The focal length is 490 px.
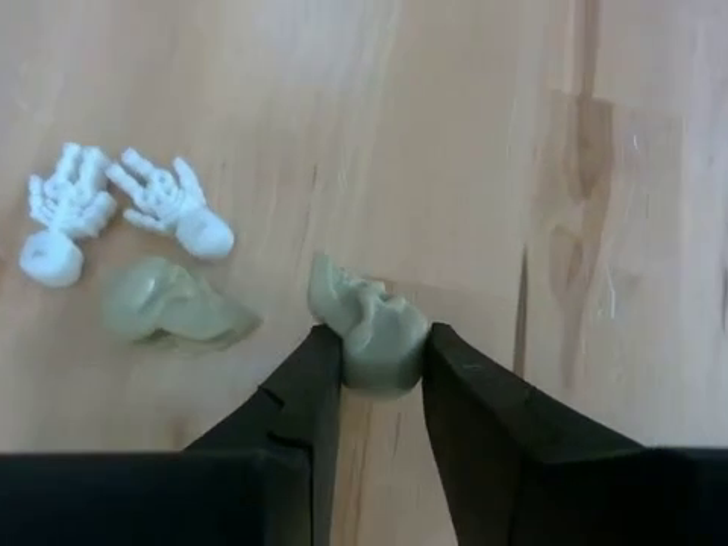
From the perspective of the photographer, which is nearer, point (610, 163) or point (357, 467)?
point (357, 467)

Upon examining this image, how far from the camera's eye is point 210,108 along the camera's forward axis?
0.13 metres

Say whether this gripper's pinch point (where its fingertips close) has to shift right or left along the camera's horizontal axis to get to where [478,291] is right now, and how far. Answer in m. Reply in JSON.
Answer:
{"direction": "right", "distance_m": 0.023}

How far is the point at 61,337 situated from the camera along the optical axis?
0.12 meters

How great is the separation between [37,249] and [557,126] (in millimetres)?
139

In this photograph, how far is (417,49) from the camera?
0.14 meters

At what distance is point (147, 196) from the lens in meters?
0.12

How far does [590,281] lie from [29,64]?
16.4 centimetres

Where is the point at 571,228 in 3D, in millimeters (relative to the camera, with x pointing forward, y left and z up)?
(136, -56, 12)

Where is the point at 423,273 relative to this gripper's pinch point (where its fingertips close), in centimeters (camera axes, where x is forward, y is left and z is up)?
(2.0, -0.9, 1.8)

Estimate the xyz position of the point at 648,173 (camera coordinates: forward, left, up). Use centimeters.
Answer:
(14.1, -8.0, 2.8)

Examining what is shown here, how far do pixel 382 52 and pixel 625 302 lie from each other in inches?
3.79

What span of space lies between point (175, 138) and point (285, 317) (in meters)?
0.06

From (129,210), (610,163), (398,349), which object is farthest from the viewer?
(610,163)

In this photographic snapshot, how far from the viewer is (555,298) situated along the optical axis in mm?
131

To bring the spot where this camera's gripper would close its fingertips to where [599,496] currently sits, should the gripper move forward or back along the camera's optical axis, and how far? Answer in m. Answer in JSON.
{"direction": "back", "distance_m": 0.061}

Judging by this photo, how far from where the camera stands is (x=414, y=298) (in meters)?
0.13

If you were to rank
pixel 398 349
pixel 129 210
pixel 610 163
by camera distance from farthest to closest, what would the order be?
pixel 610 163, pixel 129 210, pixel 398 349

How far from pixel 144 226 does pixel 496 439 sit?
94 millimetres

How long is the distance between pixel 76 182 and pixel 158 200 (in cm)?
2.3

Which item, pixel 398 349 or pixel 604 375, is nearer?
pixel 398 349

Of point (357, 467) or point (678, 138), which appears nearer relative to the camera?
point (357, 467)

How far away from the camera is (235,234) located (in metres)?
0.13

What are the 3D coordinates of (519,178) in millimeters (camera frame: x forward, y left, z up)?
(138, -43, 26)

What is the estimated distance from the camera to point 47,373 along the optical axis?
0.380 feet

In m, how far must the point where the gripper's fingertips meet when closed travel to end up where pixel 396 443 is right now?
0.03

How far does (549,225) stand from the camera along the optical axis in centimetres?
13.6
